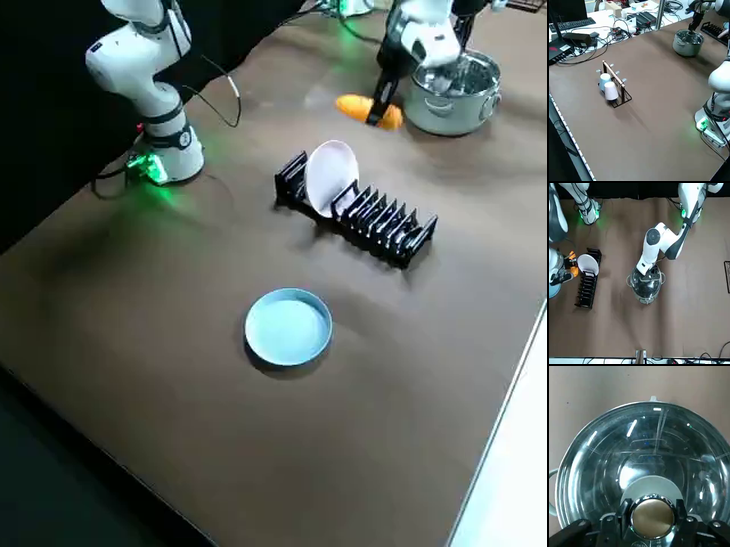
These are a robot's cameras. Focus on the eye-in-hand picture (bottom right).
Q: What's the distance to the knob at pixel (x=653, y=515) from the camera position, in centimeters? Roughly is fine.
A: Approx. 14 cm.
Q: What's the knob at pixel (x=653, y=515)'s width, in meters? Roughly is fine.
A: Approx. 0.04 m.
